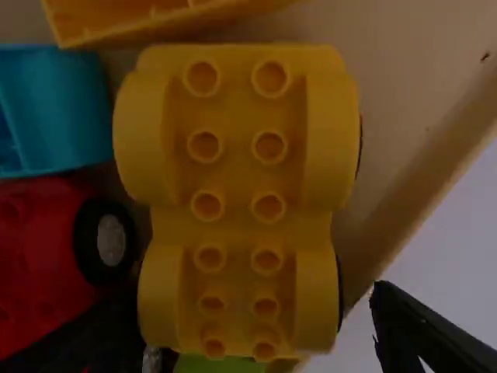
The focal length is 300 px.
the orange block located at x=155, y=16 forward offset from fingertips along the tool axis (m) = 0.01
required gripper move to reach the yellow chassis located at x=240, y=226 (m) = 0.00 to the left / 0.03 up / 0.00 back
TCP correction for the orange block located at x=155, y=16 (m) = 0.02 to the left / 0.08 up
